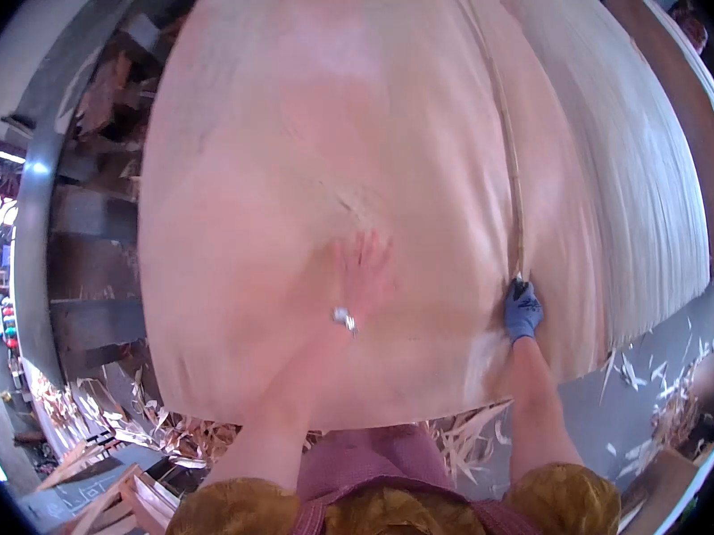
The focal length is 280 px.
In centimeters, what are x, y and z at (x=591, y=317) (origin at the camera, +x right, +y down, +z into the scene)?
(62.5, 14.2, 52.3)

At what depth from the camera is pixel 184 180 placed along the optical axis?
1.983ft

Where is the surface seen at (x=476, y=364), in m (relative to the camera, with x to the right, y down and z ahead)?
(0.277, 0.227, 0.565)

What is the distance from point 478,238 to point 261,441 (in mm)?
675

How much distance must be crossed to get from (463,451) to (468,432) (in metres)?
0.126

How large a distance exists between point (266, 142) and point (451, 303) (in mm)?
558

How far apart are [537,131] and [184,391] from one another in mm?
1196

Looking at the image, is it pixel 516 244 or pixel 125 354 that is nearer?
pixel 516 244

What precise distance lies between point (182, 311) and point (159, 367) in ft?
0.802

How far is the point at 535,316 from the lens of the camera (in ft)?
1.715

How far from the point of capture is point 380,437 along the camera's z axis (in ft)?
2.014

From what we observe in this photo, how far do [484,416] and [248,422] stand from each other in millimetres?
1059

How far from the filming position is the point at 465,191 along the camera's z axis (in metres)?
0.542

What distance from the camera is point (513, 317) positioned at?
21.04 inches

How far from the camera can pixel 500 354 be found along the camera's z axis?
0.580 metres

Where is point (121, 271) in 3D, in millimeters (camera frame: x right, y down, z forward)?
(-1507, 44, 1279)

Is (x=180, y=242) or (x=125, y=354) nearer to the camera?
(x=180, y=242)

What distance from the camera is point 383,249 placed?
0.523 meters

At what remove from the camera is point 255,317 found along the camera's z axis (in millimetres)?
558

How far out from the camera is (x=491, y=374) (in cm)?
57.1

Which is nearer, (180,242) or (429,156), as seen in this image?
(429,156)
